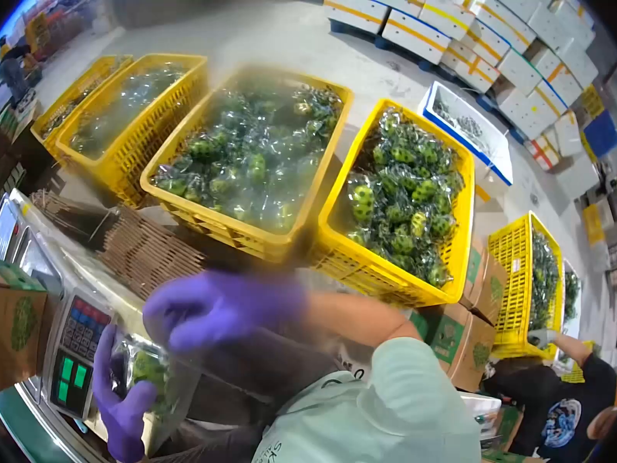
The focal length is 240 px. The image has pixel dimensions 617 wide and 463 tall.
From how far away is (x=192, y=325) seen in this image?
0.18 m

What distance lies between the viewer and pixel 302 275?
0.74 meters

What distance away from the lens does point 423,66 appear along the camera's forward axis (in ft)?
5.01

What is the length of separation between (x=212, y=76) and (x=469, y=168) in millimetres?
2033

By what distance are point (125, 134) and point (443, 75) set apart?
2.33 meters

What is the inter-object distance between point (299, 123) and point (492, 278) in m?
0.91

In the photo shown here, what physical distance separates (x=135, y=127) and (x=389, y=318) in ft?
2.59

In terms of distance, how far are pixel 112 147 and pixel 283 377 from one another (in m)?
0.72

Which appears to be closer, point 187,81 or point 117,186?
point 117,186

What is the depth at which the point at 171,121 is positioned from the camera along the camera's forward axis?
68.2cm

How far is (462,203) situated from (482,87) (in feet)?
6.28

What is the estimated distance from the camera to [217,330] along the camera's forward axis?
190mm

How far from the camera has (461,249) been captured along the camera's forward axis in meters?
0.56

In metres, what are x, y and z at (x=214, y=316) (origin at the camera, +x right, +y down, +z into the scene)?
(-0.085, 0.077, 0.194)

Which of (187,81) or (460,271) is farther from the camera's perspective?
(187,81)

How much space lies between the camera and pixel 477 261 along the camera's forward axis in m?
0.70

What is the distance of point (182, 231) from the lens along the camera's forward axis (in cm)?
71.7

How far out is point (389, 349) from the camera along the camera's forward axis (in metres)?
0.24

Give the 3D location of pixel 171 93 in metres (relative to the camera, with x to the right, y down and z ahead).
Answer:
(-0.460, -0.471, 0.606)

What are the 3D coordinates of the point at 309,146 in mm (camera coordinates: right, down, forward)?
(4, -268, 717)
